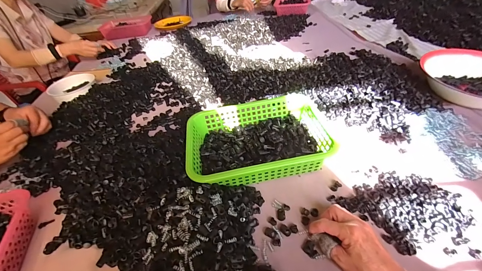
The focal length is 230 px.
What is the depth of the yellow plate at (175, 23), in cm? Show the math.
Opposite edges: (154, 27), (192, 18)
Actual size ~ 25.2 cm
Size in the image = sqrt((192 - 154)**2 + (27 - 18)**2) = 39 px
Depth = focal length * actual size / size in the image = 230 * 25.2 / 39 = 148.6 cm
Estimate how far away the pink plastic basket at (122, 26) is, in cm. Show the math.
Opposite edges: (99, 31), (152, 23)
Actual size ~ 34.1 cm
Size in the image = sqrt((152 - 99)**2 + (31 - 23)**2) = 54 px
Depth = focal length * actual size / size in the image = 230 * 34.1 / 54 = 145.2 cm
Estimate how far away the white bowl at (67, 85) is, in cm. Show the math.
Opposite edges: (50, 96), (94, 75)
Actual size ~ 18.9 cm
Size in the image = sqrt((94 - 50)**2 + (96 - 75)**2) = 49 px
Depth = focal length * actual size / size in the image = 230 * 18.9 / 49 = 88.7 cm
